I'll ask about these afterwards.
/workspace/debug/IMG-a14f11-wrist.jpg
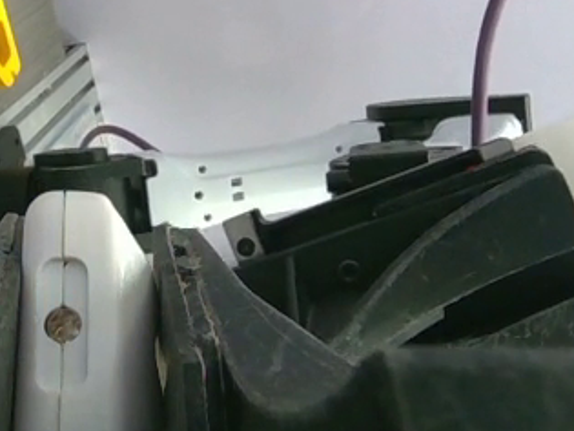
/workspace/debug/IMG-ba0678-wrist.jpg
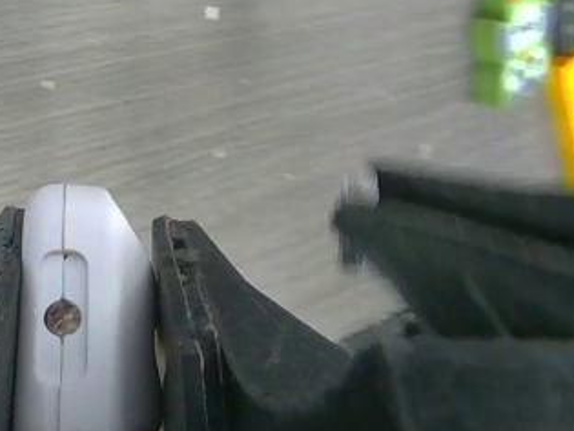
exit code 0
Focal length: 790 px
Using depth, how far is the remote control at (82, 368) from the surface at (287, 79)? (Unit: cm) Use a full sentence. The direct distance between the remote control at (82, 368) and the surface at (287, 79) works out to 27.4 centimeters.
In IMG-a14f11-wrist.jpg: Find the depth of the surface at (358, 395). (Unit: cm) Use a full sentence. From the lens, the surface at (358, 395) is about 4.3 centimeters away.
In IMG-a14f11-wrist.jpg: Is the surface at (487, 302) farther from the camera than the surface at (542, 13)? No
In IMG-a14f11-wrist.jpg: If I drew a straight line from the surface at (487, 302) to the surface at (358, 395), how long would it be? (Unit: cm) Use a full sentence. Measured in 3D, the distance from the surface at (487, 302) to the surface at (358, 395) is 18.5 centimeters.
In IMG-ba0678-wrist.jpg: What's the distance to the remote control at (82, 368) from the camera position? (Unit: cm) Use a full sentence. The distance from the camera to the remote control at (82, 368) comes out to 10.3 centimeters.
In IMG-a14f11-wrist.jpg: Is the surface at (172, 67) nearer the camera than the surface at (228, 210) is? No
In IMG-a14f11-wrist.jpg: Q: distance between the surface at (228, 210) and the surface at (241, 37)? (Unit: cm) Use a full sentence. Between the surface at (228, 210) and the surface at (241, 37), the distance is 30.6 centimeters.
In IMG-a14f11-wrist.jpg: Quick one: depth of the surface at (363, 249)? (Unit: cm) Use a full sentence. The surface at (363, 249) appears at a camera distance of 23.3 centimeters.
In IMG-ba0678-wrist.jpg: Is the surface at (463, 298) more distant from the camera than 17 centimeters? Yes
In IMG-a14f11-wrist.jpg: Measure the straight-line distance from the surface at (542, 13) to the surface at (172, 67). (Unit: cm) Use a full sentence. A straight line from the surface at (542, 13) to the surface at (172, 67) would be 36.2 centimeters long.
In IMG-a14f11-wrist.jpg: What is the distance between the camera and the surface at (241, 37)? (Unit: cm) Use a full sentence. The camera sees the surface at (241, 37) at a depth of 80.9 centimeters.
